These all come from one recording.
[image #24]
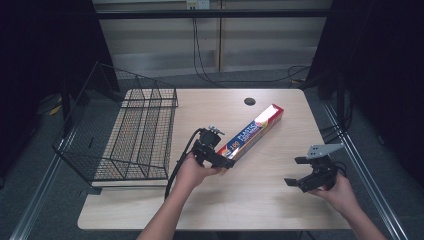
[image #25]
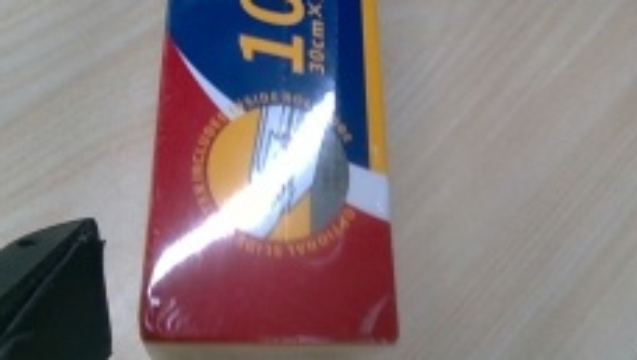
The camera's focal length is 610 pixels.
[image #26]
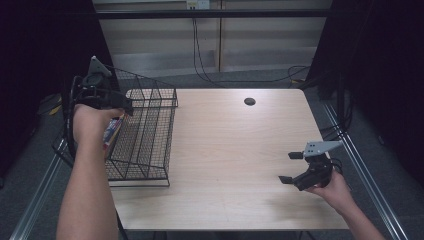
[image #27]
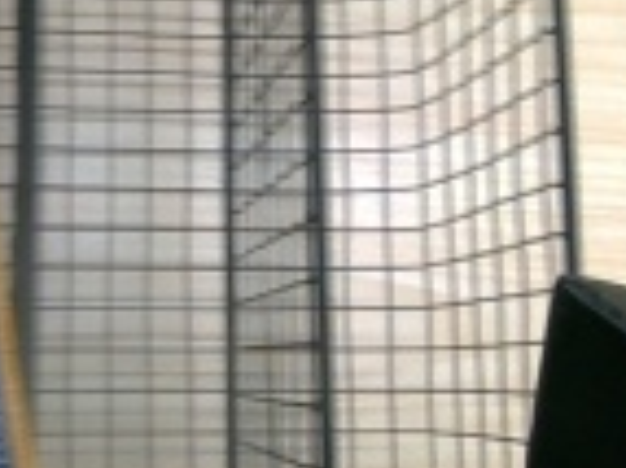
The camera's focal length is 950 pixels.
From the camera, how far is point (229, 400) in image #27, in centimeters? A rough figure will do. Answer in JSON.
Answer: {"answer_cm": 34}
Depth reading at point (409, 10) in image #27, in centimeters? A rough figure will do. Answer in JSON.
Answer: {"answer_cm": 38}
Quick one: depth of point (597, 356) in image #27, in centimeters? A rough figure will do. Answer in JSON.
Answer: {"answer_cm": 10}
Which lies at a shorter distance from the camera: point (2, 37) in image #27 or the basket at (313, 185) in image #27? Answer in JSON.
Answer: {"answer": "basket at (313, 185) in image #27"}
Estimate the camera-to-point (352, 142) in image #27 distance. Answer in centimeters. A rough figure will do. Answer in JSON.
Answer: {"answer_cm": 36}
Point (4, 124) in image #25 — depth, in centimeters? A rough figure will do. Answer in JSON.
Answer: {"answer_cm": 17}
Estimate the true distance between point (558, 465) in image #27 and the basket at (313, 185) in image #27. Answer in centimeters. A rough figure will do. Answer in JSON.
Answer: {"answer_cm": 11}
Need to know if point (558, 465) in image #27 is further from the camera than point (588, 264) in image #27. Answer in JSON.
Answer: {"answer": false}
